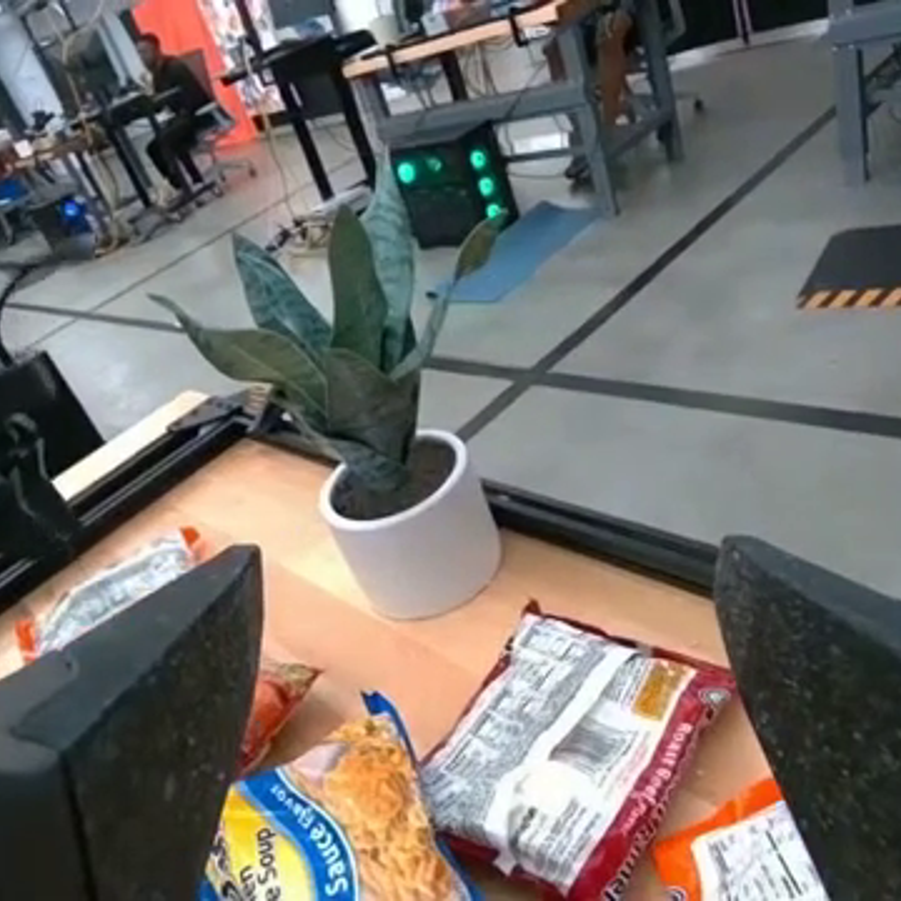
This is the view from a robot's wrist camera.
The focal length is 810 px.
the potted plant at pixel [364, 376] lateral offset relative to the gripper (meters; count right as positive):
-0.034
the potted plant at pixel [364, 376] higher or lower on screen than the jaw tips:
higher
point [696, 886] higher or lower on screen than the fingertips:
lower
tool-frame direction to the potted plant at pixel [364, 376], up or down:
down
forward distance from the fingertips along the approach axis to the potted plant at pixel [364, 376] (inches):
11.8
